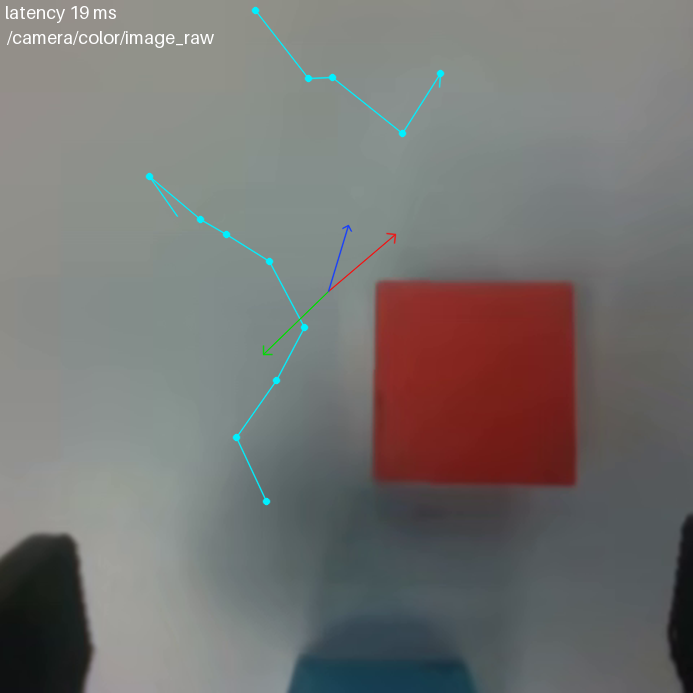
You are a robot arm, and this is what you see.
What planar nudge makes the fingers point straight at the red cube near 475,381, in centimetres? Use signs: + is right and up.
[+2.6, +1.0]

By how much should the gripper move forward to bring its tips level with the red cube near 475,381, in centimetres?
4.7

